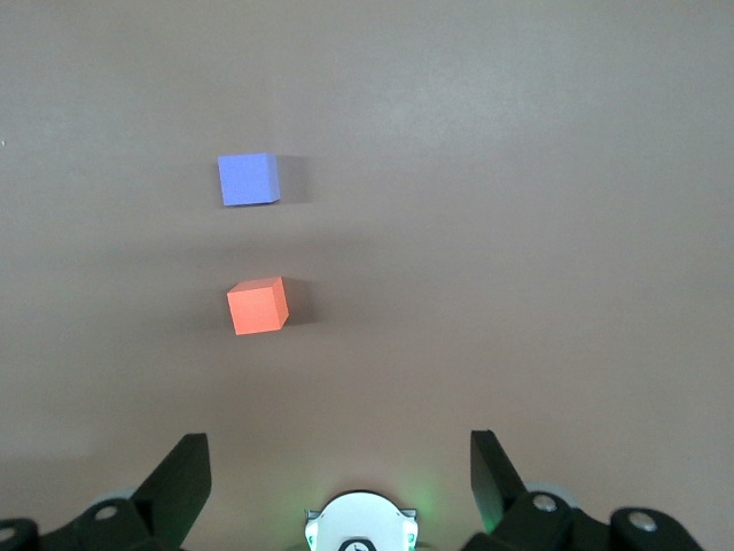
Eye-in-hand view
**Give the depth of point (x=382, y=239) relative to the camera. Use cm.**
approximately 62.4 cm

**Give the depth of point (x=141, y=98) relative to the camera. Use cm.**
approximately 58.0 cm

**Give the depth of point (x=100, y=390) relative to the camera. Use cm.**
approximately 69.4 cm

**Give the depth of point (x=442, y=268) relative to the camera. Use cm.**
approximately 63.3 cm

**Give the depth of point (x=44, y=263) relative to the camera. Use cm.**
approximately 64.1 cm

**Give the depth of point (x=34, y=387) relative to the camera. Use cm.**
approximately 69.4 cm

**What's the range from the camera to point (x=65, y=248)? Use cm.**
approximately 63.5 cm

